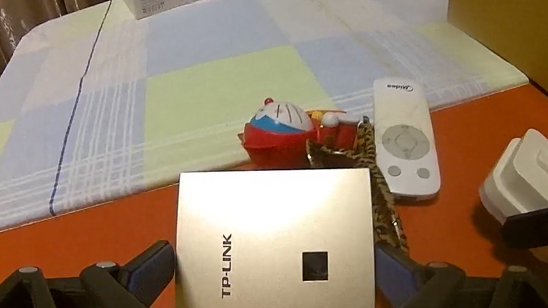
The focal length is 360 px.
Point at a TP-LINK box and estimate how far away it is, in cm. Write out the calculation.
Position in the image: (274, 258)
Opposite edges: (177, 260), (374, 260)
Apparent size = 374 - 177 = 197 px
True size: about 7.9 cm
Depth = focal length * true size / apparent size = 360 * 7.9 / 197 = 14.4 cm
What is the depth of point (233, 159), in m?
0.24
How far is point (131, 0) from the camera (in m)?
0.42
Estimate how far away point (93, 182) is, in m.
0.23
